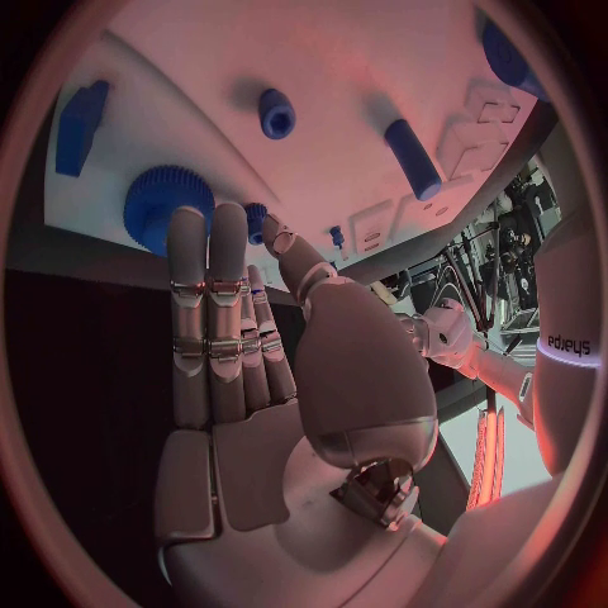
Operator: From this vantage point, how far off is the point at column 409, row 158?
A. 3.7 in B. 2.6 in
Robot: B
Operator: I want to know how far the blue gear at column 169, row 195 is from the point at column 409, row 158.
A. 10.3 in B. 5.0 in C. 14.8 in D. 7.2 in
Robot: B
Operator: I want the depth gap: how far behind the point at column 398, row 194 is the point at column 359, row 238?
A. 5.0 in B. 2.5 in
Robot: B
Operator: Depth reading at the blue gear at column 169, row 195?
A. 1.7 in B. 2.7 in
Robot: B
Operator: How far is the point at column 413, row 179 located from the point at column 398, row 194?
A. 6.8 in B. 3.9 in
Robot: B
